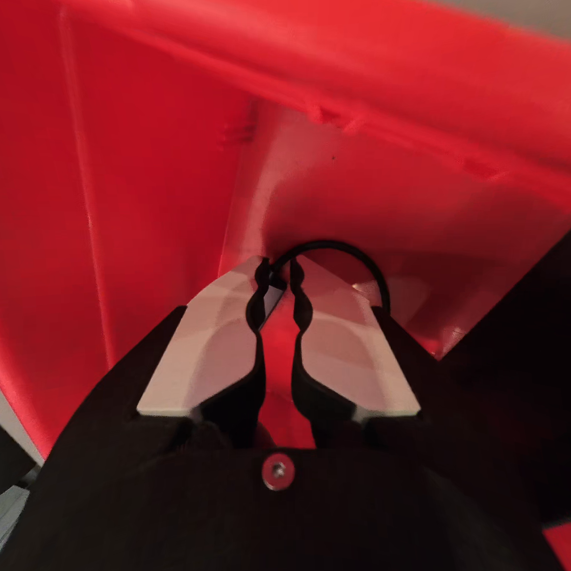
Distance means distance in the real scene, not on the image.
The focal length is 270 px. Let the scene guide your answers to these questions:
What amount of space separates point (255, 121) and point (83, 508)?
123 millimetres

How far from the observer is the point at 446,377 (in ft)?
0.23

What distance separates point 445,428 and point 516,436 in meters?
0.06

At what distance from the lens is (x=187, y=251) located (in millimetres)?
115

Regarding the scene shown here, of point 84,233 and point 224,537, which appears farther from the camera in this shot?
point 84,233

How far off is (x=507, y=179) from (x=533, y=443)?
8.7 centimetres

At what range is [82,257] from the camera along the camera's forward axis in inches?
2.63

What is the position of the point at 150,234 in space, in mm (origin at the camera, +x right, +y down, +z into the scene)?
(-44, -17, 87)

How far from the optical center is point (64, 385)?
83 millimetres

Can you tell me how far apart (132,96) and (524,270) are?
0.496 feet

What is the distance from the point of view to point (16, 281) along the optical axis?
54 millimetres

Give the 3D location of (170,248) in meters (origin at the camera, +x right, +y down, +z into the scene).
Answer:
(-0.044, -0.014, 0.101)

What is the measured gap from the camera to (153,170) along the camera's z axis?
0.244ft

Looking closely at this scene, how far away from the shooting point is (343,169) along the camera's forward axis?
4.44 inches

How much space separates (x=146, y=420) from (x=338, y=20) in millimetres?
76

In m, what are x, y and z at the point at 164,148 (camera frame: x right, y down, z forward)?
(-0.034, -0.038, 0.074)

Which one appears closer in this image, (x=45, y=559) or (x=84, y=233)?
(x=45, y=559)

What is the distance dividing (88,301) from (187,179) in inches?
1.92

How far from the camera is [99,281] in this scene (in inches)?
2.99

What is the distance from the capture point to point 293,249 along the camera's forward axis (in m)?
0.14
